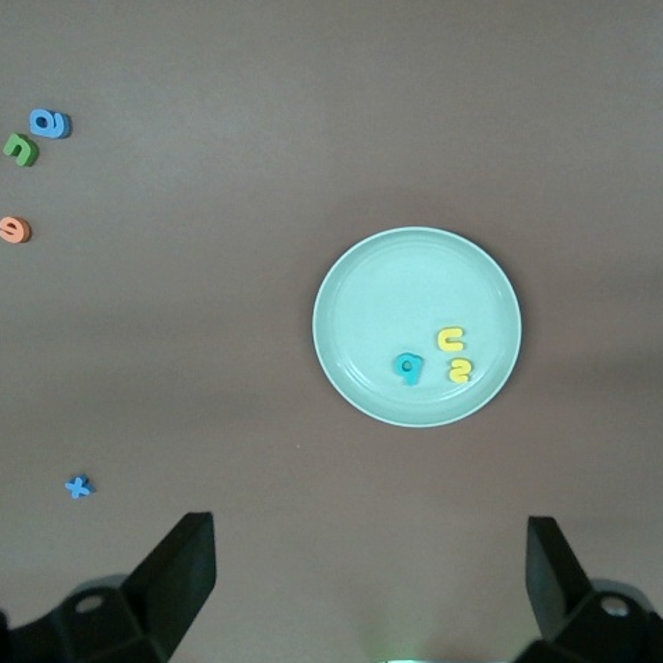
How far do you have to raise or lower the gripper, in its own frame, to point straight at the green plate near (368,270)? In inches, please. No need to be exact.
Answer:
Up: 3 in
How far do I need to slide sideways to line up with the green plate near (368,270)? In inches, please. No need to be exact.
Answer:
Left: 1 in
how much further forward from the gripper tips to the green plate near (368,270)
In inches, please. No need to be exact.
Answer:
Roughly 14 in
